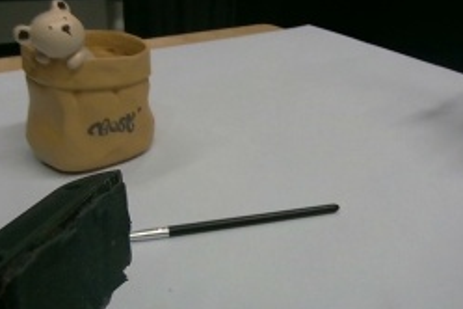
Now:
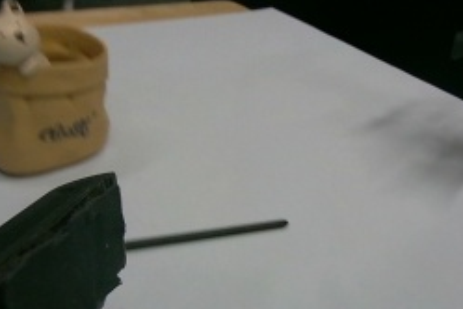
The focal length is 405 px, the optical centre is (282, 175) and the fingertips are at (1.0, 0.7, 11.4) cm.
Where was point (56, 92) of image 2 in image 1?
[102, 86]
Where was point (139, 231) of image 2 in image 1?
[185, 219]
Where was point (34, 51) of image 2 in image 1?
[80, 46]
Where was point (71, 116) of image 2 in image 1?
[117, 111]
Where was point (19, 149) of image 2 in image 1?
[70, 145]
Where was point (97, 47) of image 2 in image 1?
[140, 46]
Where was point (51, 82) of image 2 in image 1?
[96, 75]
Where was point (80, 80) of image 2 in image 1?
[125, 75]
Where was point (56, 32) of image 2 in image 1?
[103, 38]
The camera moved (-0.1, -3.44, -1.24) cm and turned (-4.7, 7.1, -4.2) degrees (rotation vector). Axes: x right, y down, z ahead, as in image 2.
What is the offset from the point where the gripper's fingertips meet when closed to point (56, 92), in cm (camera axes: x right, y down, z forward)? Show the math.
In image 1: (102, 86)
Lens distortion: small
With the camera's turn undone = (102, 86) rotated by (4.7, -7.1, 4.2) degrees = (42, 27)
Disparity in y = 27 - 92 = -65 px
Pixels from centre = 27 - 175 = -148 px
Depth = (focal length * move down - pixels from centre * move ahead) / disparity = (405 * (-3.44) - (-148) * (-1.24)) / (-65) = (-1393.2 - 183.52) / (-65) = -1576.72 / (-65) = 24.3 cm
Right of the camera = (x - centre x) * depth / focal length = (56 - 282) * 24.3 / 405 = -13.6 cm
Down from the camera = (y - centre y) * depth / focal length = (92 - 175) * 24.3 / 405 = -5.0 cm
From the fingertips = (right, down, depth) - fingertips = (-13.6, -5.0, 24.3) - (1.0, 0.7, 11.4) = (-14.6, -5.7, 12.9) cm
Between the fingers? no
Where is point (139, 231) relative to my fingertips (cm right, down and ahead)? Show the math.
In image 1: (185, 219)
Lens distortion: small
With the camera's turn undone = (185, 219) rotated by (4.7, -7.1, 4.2) degrees = (129, 177)
Disparity in y = 177 - 231 = -54 px
Pixels from centre = 177 - 175 = 2 px
Depth = (focal length * move down - pixels from centre * move ahead) / disparity = (405 * (-3.44) - 2 * (-1.24)) / (-54) = (-1393.2 - (-2.48)) / (-54) = -1390.72 / (-54) = 25.8 cm
Right of the camera = (x - centre x) * depth / focal length = (139 - 282) * 25.8 / 405 = -9.1 cm
Down from the camera = (y - centre y) * depth / focal length = (231 - 175) * 25.8 / 405 = 3.6 cm
From the fingertips = (right, down, depth) - fingertips = (-9.1, 3.6, 25.8) - (1.0, 0.7, 11.4) = (-10.1, 2.9, 14.4) cm
Between the fingers? no
